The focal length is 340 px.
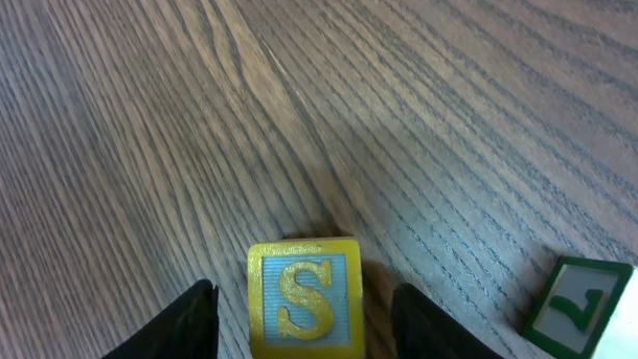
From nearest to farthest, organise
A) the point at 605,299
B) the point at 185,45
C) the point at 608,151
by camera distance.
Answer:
the point at 605,299, the point at 608,151, the point at 185,45

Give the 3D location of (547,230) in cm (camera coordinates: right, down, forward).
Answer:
(7.5, 1.7, 11.2)

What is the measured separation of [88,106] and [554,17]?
18.3 cm

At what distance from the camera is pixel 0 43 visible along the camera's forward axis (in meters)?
0.146

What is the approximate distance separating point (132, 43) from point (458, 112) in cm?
13.3

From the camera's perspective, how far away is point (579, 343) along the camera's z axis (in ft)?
0.277

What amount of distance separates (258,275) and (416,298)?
4.0 centimetres

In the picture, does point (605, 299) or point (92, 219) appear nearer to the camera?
point (605, 299)

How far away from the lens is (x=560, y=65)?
120 mm

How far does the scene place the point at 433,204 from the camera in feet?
0.384

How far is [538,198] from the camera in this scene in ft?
0.374

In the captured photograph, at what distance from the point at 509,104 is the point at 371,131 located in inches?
1.93

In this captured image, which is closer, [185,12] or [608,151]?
[608,151]

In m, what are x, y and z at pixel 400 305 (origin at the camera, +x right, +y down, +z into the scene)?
(0.021, 0.032, 0.088)

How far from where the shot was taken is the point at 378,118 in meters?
0.124

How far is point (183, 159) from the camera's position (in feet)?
0.423

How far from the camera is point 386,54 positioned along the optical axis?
12.7 centimetres

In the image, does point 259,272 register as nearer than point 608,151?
Yes

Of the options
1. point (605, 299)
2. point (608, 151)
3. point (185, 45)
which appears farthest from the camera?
point (185, 45)

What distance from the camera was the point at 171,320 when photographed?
2.73 inches

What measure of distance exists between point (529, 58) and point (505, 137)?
0.031 meters

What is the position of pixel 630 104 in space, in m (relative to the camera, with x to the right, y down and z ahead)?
(0.105, -0.025, 0.115)
